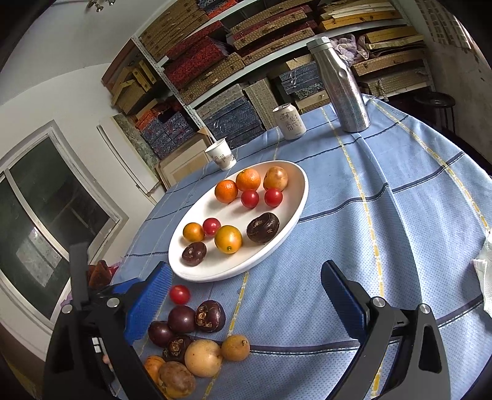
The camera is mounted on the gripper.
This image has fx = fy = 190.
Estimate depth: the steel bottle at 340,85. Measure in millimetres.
I'd estimate 275 millimetres.

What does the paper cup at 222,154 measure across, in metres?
It's about 0.061 metres across.

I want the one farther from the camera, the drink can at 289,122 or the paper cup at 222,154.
Looks like the paper cup.

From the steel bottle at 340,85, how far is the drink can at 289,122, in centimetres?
It's about 17.0 centimetres.

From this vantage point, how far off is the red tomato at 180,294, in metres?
Approximately 0.224 metres.

